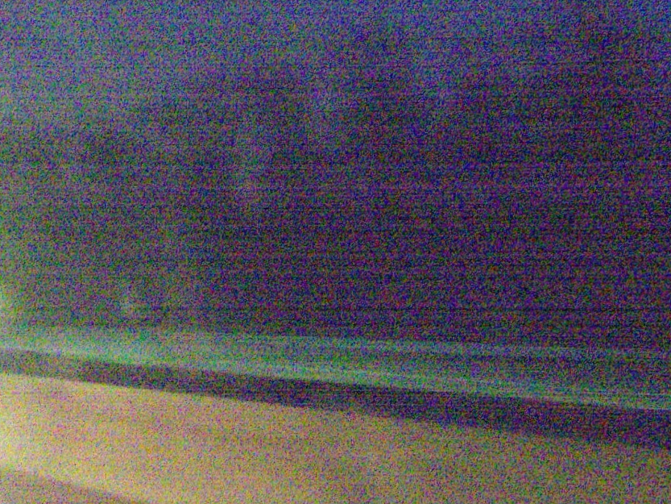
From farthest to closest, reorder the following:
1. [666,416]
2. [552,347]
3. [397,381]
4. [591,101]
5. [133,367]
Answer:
1. [591,101]
2. [552,347]
3. [133,367]
4. [397,381]
5. [666,416]

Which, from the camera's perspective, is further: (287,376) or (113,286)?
(287,376)

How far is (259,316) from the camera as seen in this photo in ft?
195

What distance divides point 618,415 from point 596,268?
51266 mm

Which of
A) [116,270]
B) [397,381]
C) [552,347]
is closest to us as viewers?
[116,270]

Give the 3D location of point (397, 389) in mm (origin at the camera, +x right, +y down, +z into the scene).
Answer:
(398, 891, 5448)

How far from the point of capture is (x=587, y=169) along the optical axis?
51.7 meters

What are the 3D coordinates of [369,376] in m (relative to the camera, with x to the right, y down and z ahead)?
(0.22, 0.85, 5.67)

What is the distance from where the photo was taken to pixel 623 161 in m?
50.1

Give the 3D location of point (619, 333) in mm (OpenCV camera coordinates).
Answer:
(9680, 2796, 29428)

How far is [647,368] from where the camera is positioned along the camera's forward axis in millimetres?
20749

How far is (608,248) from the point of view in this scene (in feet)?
175

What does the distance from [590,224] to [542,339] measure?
3355 cm

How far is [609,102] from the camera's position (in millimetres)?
50151

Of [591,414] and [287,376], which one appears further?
[287,376]

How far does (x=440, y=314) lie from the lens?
33.2 m

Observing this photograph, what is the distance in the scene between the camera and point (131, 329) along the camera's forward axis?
6.92 metres

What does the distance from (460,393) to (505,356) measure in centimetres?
1790

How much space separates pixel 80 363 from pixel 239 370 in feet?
4.28

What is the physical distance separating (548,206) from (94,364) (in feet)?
161

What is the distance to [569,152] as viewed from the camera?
2032 inches

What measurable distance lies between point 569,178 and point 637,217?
445 cm
